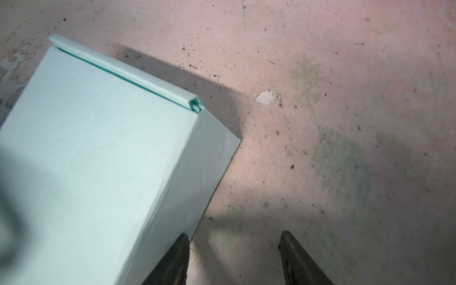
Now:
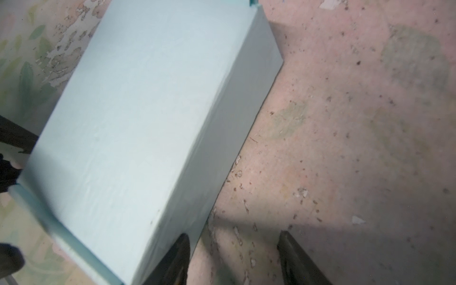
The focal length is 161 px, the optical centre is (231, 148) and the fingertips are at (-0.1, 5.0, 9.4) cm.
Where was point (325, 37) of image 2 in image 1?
[261, 135]
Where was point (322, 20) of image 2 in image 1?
[258, 115]
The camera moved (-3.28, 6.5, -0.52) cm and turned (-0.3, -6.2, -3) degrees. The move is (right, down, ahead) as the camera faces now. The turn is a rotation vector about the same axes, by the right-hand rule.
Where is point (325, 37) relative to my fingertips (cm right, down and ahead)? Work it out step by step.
Same point in image 1: (261, 135)
Lens distortion: small
With the camera's turn undone = (261, 135) rotated by (0.3, 6.2, 3) degrees = (280, 136)
Parallax in y = 136 - 37 = 99 px
Pixels from centre = 136 - 148 = -12 px
Depth = (focal length * move down - pixels from centre * move ahead) / parallax = (161 * 6.5 - (-12) * (-0.52)) / 99 = (1046.5 - 6.24) / 99 = 1040.26 / 99 = 10.5 cm
Right of the camera ~ 6.1 cm
Down from the camera ~ -6.8 cm
From the fingertips = (right, down, depth) - fingertips = (6.1, -6.8, 10.5) - (-0.1, 5.0, 9.4) = (6.2, -11.8, 1.1) cm
Would closing now pinch that exact spot? no
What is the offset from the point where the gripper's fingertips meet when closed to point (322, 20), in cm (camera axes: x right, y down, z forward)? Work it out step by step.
Same point in image 1: (258, 115)
Lens distortion: small
With the camera's turn undone = (258, 115) rotated by (0.3, 6.2, 3) degrees = (278, 115)
Parallax in y = 115 - 20 = 95 px
Pixels from centre = 115 - 148 = -33 px
Depth = (focal length * move down - pixels from centre * move ahead) / parallax = (161 * 6.5 - (-33) * (-0.52)) / 95 = (1046.5 - 17.16) / 95 = 1029.34 / 95 = 10.8 cm
Right of the camera ~ 6.0 cm
Down from the camera ~ -8.1 cm
From the fingertips = (right, down, depth) - fingertips = (6.0, -8.1, 10.8) - (-0.1, 5.0, 9.4) = (6.1, -13.1, 1.4) cm
Would closing now pinch that exact spot? no
